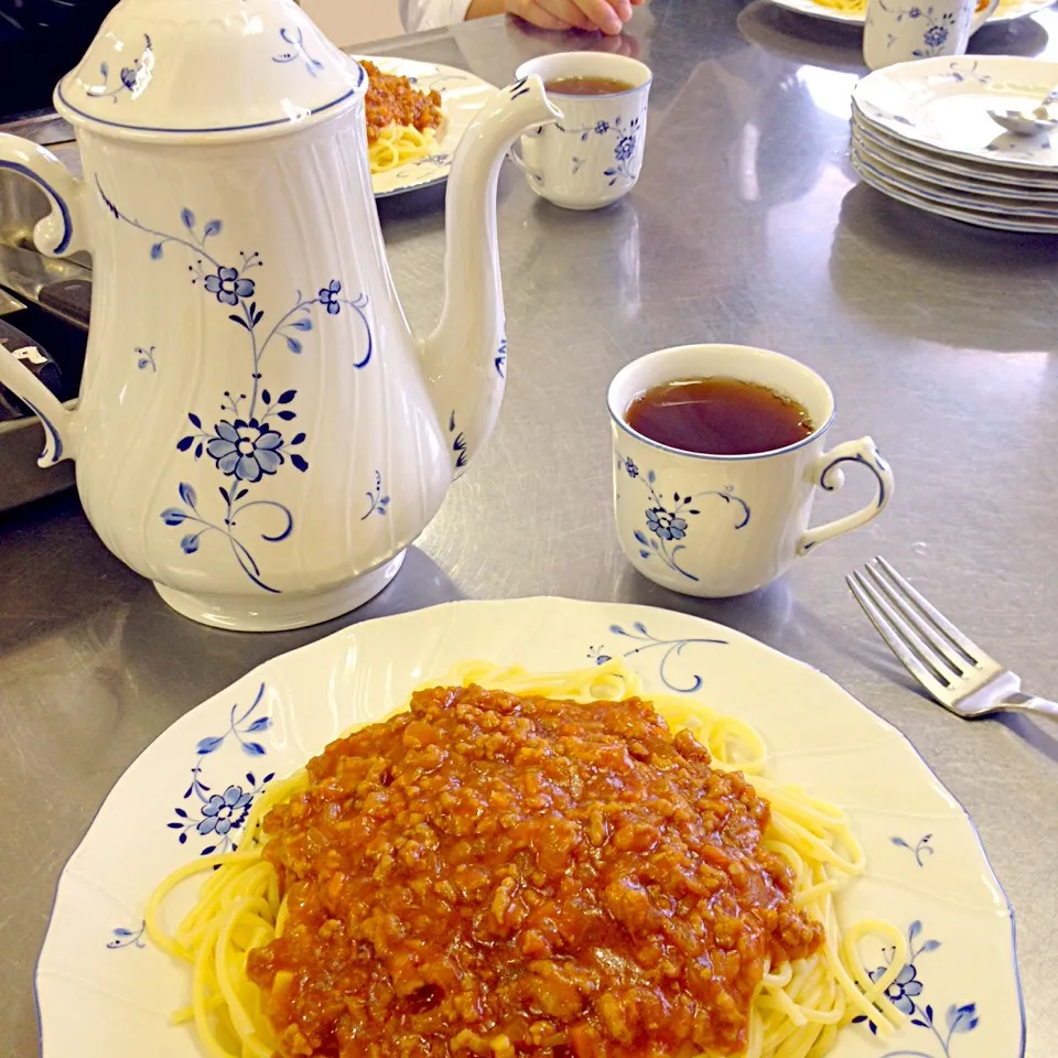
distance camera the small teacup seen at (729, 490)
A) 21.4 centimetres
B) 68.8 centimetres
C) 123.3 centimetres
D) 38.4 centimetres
B)
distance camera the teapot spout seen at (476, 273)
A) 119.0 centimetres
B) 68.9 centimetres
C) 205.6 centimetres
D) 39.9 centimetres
B)
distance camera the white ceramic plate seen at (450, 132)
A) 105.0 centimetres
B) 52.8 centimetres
A)
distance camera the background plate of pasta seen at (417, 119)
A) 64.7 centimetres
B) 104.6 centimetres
B)
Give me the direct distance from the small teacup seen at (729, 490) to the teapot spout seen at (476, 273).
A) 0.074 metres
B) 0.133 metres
B)
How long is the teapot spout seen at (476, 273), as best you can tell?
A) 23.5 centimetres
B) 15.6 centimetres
B)
